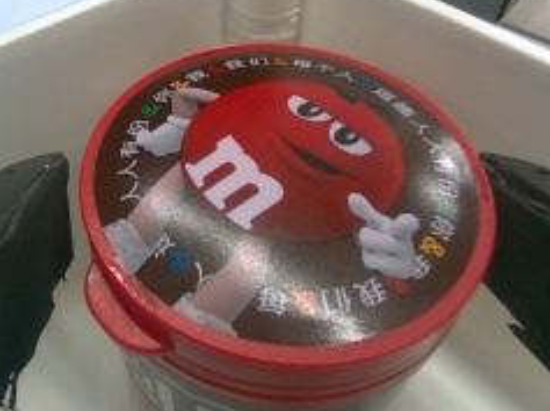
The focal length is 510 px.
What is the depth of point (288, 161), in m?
0.077
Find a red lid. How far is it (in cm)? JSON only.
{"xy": [288, 212], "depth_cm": 7.1}
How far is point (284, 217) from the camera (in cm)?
7.0
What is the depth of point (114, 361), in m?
0.129
